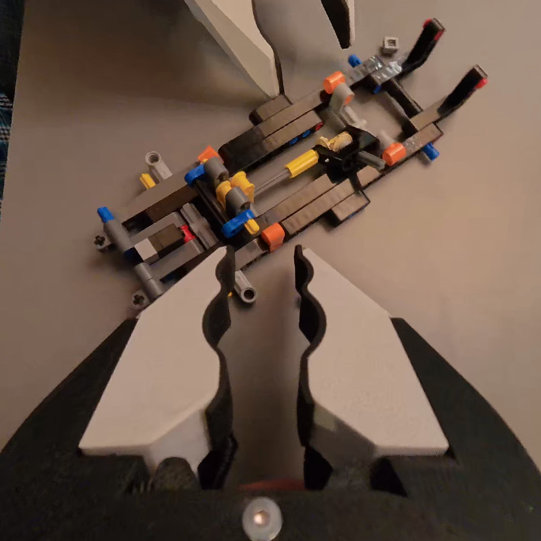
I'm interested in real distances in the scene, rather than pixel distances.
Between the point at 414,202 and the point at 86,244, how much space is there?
16.4cm

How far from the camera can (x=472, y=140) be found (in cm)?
19.0

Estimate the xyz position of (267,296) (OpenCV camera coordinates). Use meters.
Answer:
(-0.002, 0.013, 0.161)

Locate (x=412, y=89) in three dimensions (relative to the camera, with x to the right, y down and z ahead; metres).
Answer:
(0.080, -0.101, 0.198)

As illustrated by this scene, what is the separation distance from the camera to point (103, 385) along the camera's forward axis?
7.2 cm

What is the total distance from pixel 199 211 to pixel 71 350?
0.09 m

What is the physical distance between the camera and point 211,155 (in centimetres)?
16.6

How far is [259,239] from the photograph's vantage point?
0.530 ft

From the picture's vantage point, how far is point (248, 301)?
0.15 metres

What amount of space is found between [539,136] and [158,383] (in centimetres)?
23.0

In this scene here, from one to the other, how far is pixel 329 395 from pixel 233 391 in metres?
0.09

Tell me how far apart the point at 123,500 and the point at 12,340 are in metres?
0.14

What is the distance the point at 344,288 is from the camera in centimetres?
10.7

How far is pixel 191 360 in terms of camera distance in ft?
0.26

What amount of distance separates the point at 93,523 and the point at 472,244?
7.26 inches

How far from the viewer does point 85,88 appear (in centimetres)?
18.9

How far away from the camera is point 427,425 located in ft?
0.22

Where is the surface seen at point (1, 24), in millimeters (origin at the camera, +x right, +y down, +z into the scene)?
(-172, -156, 222)
